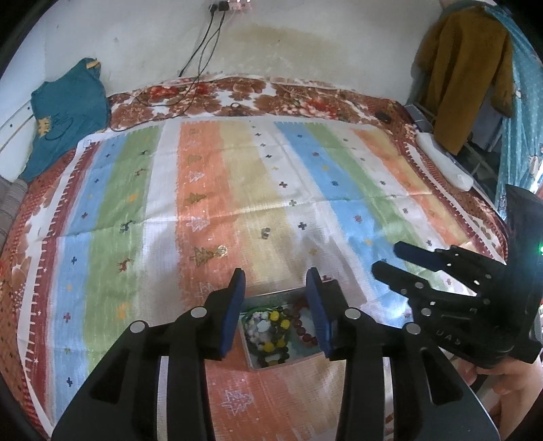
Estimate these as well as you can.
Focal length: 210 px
Going straight from the spot at 363,102 to the square metal tin located at 272,295 covers 111.9 centimetres.
Measured point to point, the spot at 220,264 and the striped cloth located at 238,176 are 21.7 centimetres apart.
Comparing how far the striped cloth located at 238,176 and the floral sheet located at 272,98 are from the camera, the nearer is the striped cloth.
The depth of the spot at 232,298 is 9.5 centimetres.
Looking at the spot at 191,171 and the square metal tin located at 272,295, the one further back is the spot at 191,171.
Along the camera's viewing axis, the spot at 179,347 is 6.0 centimetres out.
